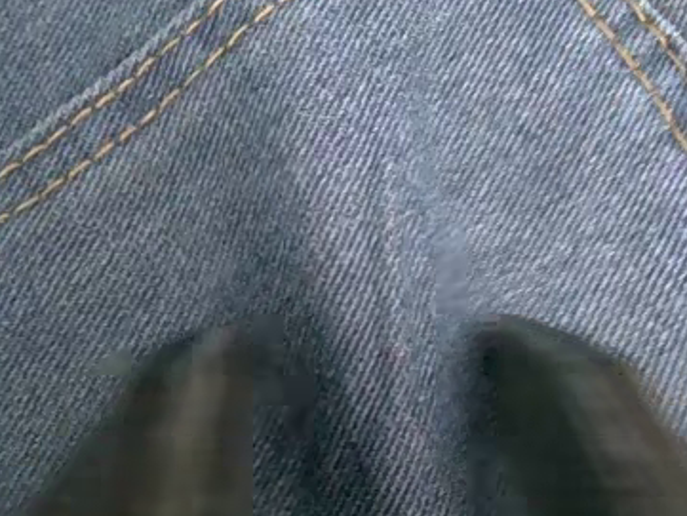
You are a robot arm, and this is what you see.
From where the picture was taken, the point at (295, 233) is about 9.9 centimetres away.
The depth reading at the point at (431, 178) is 10.4 centimetres.
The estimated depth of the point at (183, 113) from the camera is 10.5 centimetres.
